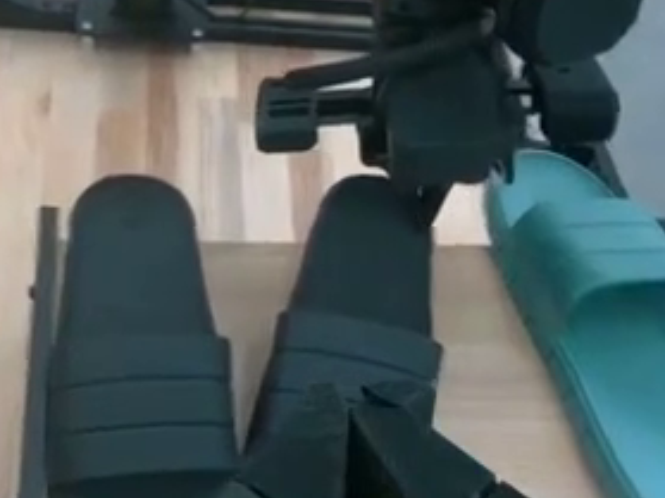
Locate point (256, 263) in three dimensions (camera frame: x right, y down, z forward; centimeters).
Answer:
(-4.9, 0.9, 48.5)

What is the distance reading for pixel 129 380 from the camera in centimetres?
36.0

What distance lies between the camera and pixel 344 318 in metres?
0.428

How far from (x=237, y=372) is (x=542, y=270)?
189 millimetres

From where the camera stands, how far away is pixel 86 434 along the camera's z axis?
351 millimetres

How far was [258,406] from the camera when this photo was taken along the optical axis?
0.401 metres

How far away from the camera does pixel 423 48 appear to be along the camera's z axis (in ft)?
1.238

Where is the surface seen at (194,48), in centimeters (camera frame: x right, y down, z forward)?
(-13.8, -19.8, 77.0)

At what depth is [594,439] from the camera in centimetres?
44.4

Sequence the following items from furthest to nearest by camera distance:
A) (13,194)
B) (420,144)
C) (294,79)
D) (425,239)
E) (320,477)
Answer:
(13,194)
(425,239)
(294,79)
(420,144)
(320,477)

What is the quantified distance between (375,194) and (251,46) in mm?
362

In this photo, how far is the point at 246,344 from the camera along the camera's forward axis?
450 mm

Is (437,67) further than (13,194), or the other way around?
(13,194)

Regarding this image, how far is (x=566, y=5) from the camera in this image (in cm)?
30.9

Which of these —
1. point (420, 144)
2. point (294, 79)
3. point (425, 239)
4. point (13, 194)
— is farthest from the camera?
point (13, 194)

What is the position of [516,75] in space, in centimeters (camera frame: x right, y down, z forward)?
(9.1, -8.7, 40.3)

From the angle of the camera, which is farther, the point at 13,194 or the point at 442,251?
the point at 13,194

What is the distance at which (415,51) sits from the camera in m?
0.379

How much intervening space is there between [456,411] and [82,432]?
21.4 cm

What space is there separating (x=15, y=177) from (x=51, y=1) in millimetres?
201

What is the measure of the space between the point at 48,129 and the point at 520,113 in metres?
0.468

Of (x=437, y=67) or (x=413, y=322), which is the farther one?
(x=413, y=322)

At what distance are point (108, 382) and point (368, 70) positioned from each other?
20.1 cm
